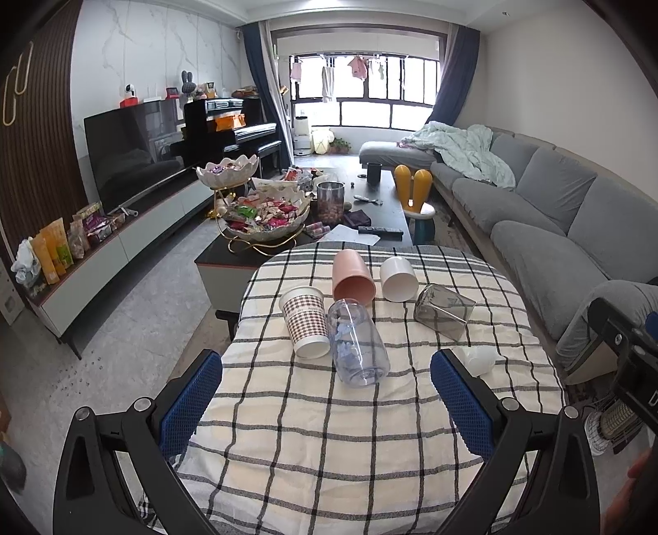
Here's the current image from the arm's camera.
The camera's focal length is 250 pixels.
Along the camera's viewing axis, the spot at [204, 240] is 67.7 inches out.
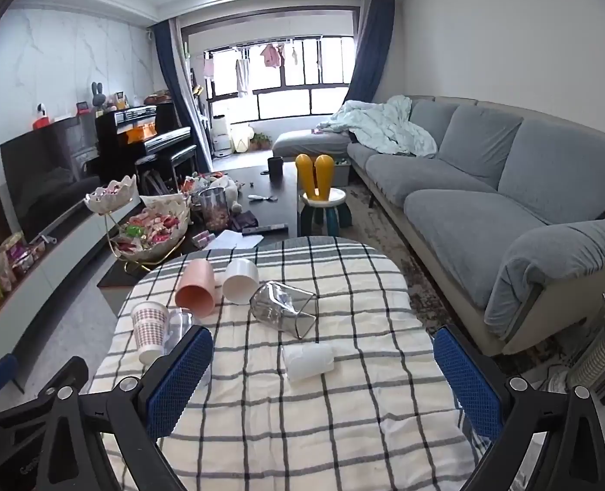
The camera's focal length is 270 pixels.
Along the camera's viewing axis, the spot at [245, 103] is 167.4 inches out.
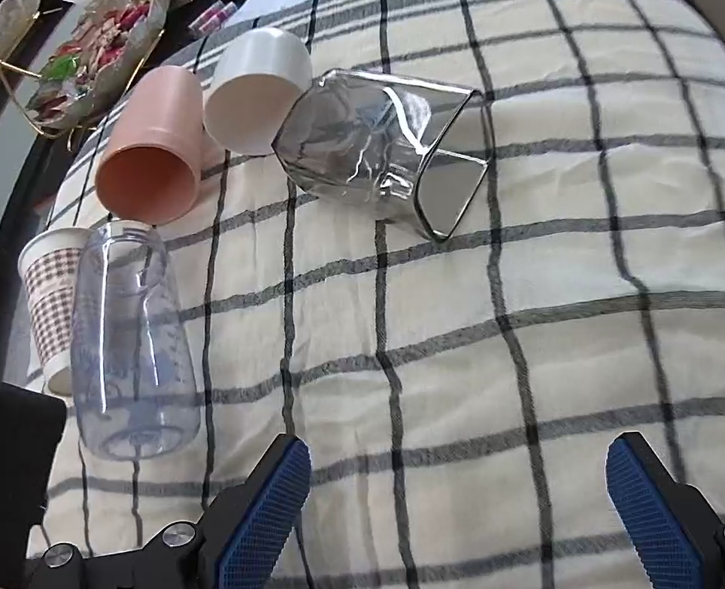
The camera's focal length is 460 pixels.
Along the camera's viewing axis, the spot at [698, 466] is 5.6 inches out.
